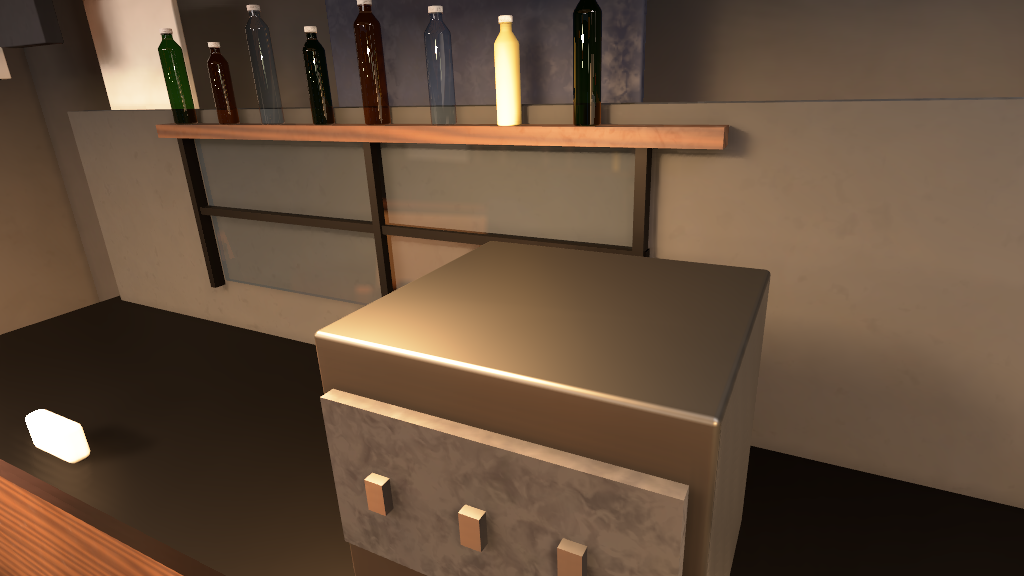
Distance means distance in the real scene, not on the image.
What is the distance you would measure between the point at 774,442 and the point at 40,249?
4.348 metres

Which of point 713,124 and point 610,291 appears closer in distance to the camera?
point 610,291

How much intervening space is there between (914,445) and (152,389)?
2386mm

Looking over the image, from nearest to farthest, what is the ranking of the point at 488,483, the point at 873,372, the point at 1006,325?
the point at 488,483 → the point at 1006,325 → the point at 873,372

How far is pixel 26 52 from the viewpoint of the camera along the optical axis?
3537mm

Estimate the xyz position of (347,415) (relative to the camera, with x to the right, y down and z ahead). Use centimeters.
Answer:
(-26.6, 20.6, 95.0)

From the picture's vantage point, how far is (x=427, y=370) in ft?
2.872

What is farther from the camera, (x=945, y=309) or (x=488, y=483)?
(x=945, y=309)

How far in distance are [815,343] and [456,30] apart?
1354 millimetres

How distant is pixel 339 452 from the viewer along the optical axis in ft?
3.256

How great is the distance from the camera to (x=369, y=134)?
1.849 meters

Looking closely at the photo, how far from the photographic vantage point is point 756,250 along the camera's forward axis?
148.7cm

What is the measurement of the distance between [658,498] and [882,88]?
150.8 centimetres

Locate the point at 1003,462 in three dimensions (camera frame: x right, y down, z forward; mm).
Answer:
(1157, 411, 1383)

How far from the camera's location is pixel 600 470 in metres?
0.763

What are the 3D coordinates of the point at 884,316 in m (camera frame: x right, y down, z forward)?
(0.888, 0.068, 1.400)

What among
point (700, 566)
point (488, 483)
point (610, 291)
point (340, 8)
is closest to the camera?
point (700, 566)

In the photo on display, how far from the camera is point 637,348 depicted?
0.867 m

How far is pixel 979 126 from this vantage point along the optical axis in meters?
1.204

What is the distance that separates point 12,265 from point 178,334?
196.7 centimetres

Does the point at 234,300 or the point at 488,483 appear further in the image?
the point at 234,300

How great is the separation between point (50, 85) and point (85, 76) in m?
0.397

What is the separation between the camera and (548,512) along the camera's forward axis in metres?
0.814
